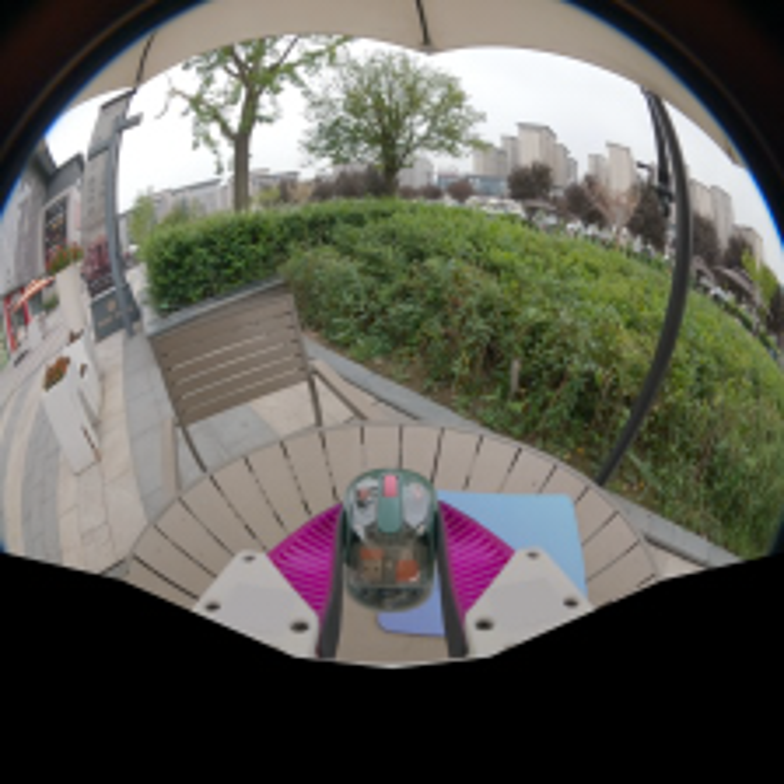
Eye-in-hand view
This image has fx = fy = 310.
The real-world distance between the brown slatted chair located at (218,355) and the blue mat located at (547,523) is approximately 92 cm.
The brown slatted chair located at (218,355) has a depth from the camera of 82 cm.
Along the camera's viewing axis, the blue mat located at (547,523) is 36 cm out.
